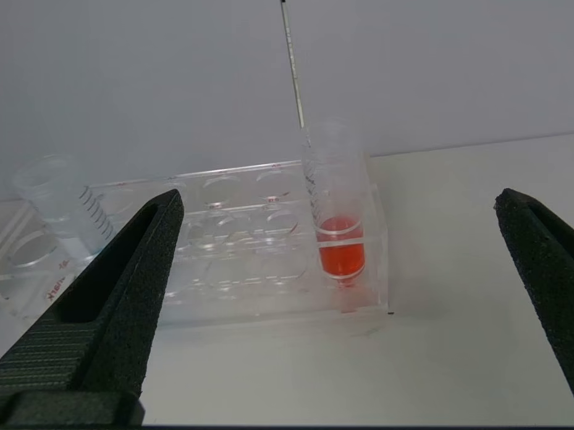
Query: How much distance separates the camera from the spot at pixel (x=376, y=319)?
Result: Roughly 10.4 in
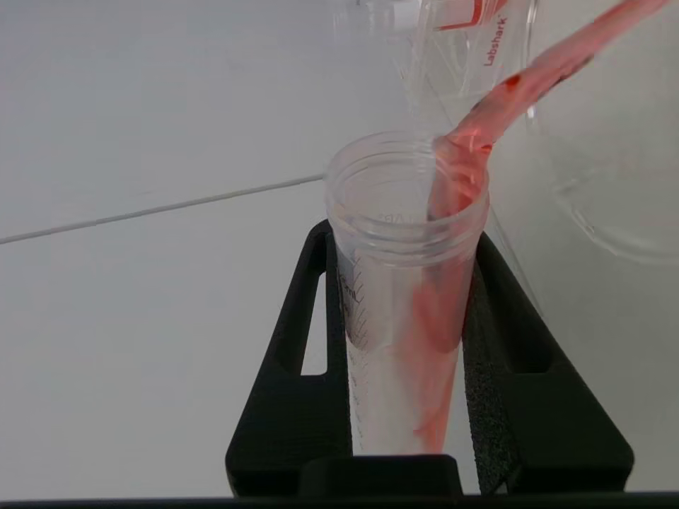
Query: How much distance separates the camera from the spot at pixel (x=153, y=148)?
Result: Roughly 16.4 in
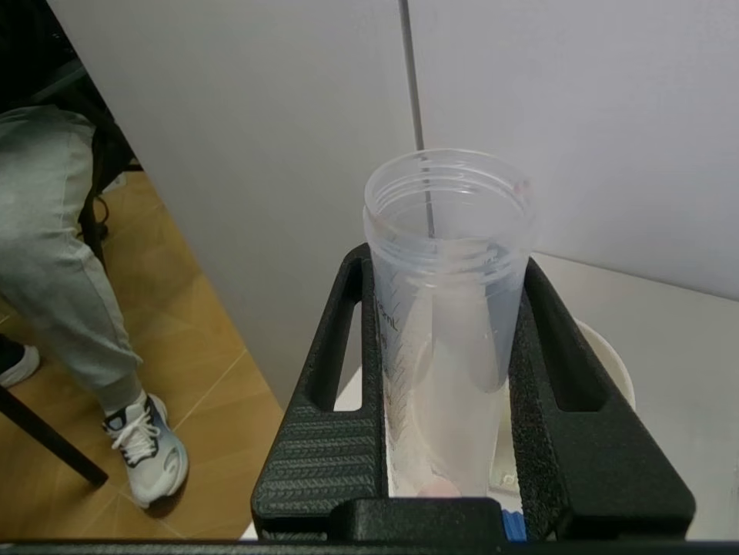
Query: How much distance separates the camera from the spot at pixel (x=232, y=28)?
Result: Roughly 15.9 in
